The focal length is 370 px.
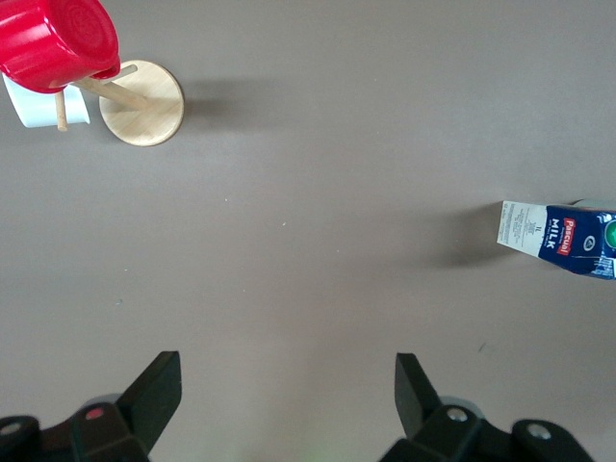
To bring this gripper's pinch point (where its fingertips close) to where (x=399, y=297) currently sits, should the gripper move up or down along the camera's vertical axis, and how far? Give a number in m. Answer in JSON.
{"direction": "down", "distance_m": 0.044}

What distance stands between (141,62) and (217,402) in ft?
1.880

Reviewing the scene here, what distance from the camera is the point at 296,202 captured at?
60.0cm

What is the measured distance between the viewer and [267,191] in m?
0.597

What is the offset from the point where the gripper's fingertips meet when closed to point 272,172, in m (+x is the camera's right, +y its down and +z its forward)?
(-0.050, -0.161, 0.428)

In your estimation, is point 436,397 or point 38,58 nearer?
point 436,397

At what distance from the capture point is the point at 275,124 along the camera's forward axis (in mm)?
579

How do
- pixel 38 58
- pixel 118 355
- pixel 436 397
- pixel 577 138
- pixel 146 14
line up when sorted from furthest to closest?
pixel 118 355
pixel 577 138
pixel 146 14
pixel 38 58
pixel 436 397

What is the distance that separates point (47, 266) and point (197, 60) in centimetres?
41.7

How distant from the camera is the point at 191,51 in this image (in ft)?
1.834

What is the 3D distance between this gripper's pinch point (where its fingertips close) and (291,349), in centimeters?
49.9

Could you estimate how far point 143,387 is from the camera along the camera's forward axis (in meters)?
0.120

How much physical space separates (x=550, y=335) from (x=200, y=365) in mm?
611

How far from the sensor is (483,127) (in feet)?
1.913

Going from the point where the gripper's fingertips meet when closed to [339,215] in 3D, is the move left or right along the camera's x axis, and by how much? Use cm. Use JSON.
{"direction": "right", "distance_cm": 5.6}

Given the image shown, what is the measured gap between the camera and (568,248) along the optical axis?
1.481 ft

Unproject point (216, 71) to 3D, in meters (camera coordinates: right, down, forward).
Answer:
(-0.144, -0.249, 0.565)

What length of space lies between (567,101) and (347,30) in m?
0.360

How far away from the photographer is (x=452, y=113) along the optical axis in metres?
0.579

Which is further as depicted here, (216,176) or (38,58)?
(216,176)

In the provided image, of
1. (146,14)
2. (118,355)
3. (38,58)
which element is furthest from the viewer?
(118,355)

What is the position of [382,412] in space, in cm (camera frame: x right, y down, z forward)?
(12.9, 31.9, 66.7)

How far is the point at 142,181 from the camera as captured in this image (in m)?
0.592

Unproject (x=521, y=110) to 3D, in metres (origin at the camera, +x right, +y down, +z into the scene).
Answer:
(0.329, -0.196, 0.579)

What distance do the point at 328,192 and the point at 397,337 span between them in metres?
0.276

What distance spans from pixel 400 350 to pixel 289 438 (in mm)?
260

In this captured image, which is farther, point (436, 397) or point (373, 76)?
point (373, 76)
